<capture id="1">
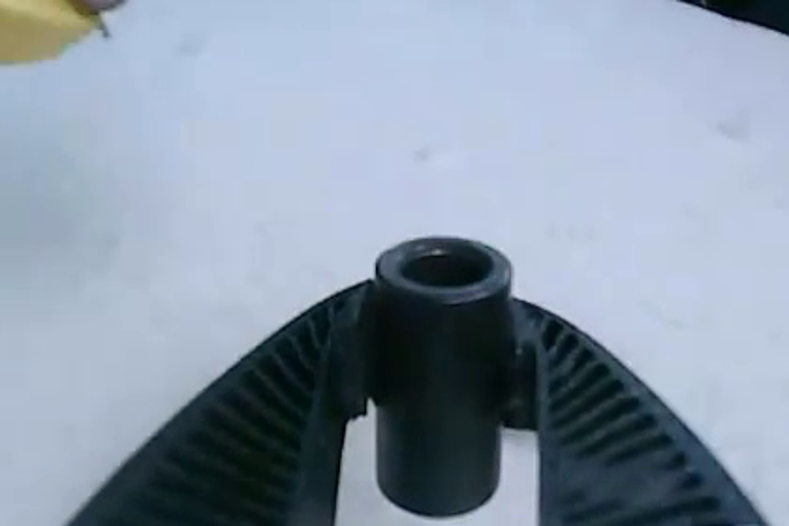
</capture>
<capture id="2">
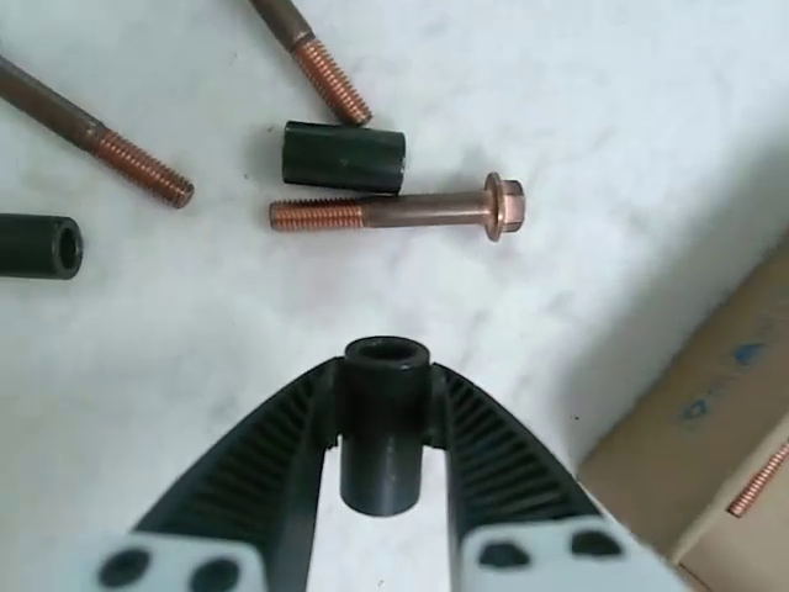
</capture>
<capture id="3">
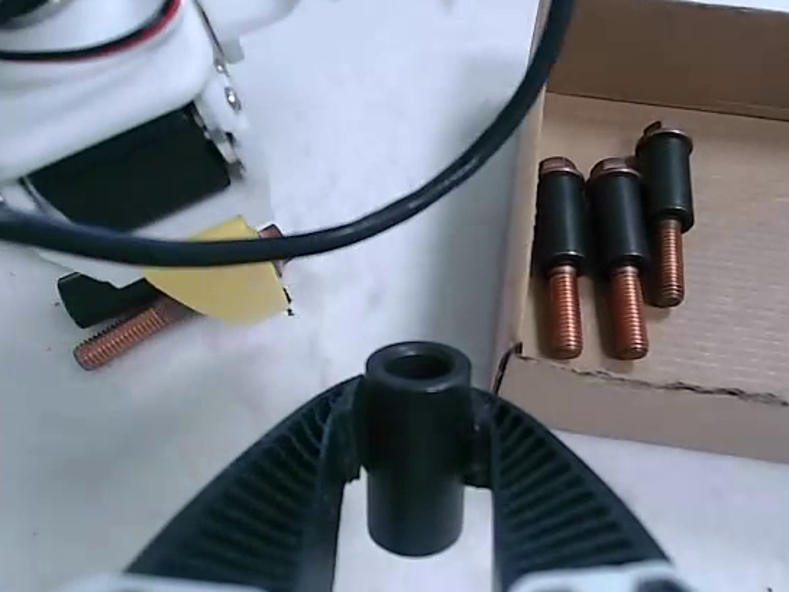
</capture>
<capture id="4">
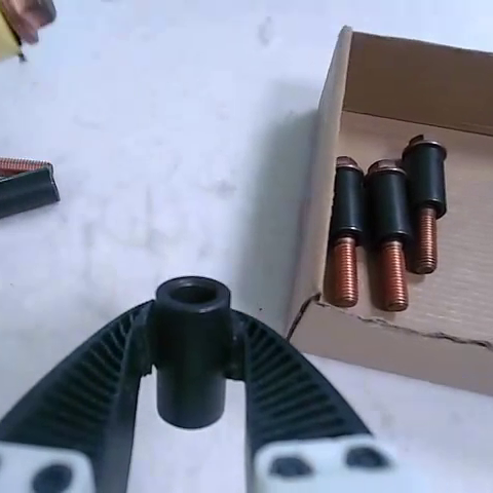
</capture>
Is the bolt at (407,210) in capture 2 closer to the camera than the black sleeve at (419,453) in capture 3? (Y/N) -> N
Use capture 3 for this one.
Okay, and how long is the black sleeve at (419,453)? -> 4.3 cm
